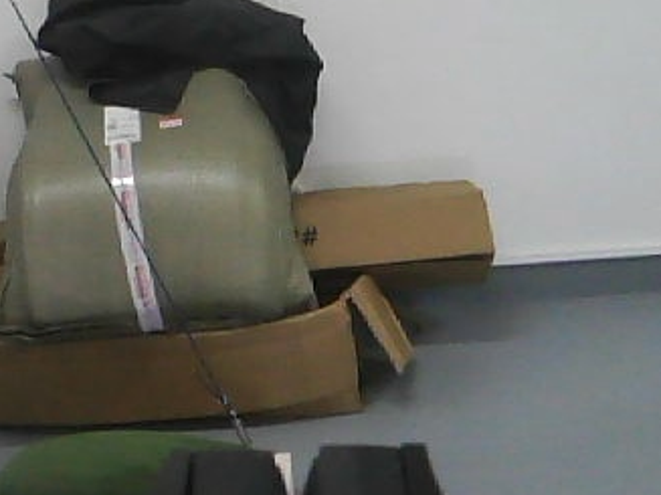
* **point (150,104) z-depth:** 209 cm
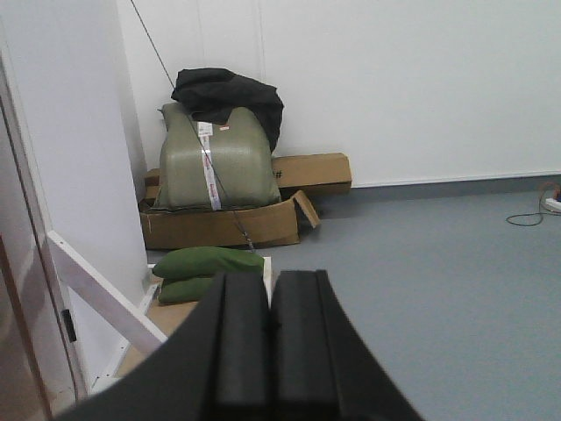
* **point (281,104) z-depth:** 244 cm
